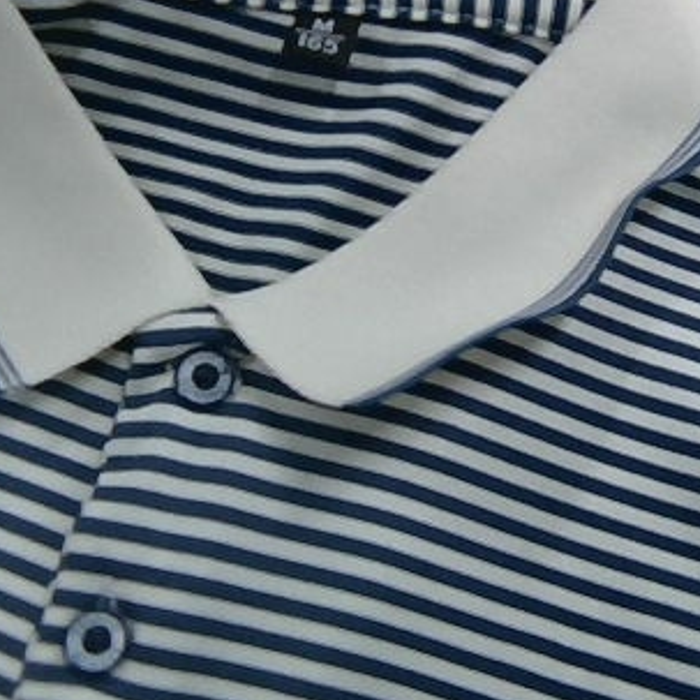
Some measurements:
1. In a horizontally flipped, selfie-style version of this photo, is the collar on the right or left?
right
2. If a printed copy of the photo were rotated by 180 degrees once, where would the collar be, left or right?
right
